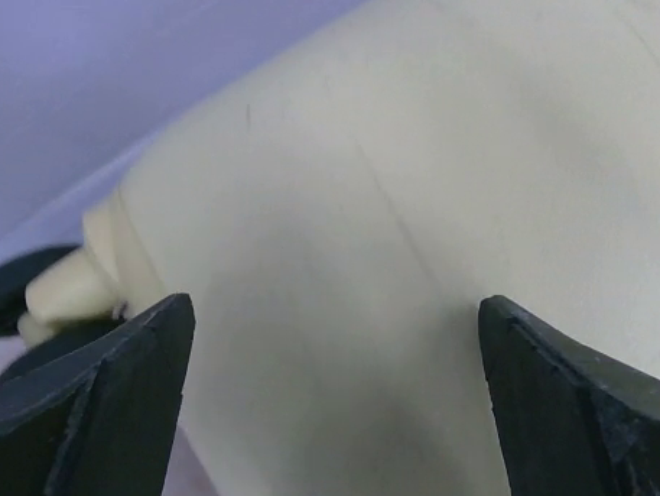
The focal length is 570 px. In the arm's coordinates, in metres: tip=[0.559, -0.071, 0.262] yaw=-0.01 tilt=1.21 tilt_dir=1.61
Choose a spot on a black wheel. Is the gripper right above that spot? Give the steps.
Black wheel: at (15, 292)
Going straight down, the gripper lands at: (345, 322)
Offset right in the image ≈ -0.137 m
Offset up in the image ≈ 0.021 m
Image right, in the arm's axes = (cos(yaw), sin(yaw)) = (cos(-0.01), sin(-0.01)) = (1.000, -0.010)
Image up, in the arm's axes = (-sin(yaw), cos(yaw)) = (0.010, 1.000)
Move = offset right × image right + offset up × image up = -0.137 × (1.000, -0.010) + 0.021 × (0.010, 1.000) = (-0.137, 0.022) m
Target = tip + move = (0.559, -0.071) + (-0.137, 0.022) = (0.422, -0.049) m
Distance to move = √((-0.137)² + 0.022²) = 0.139 m
Lined up (within 0.02 m)? 0.139 ≥ 0.02, so no
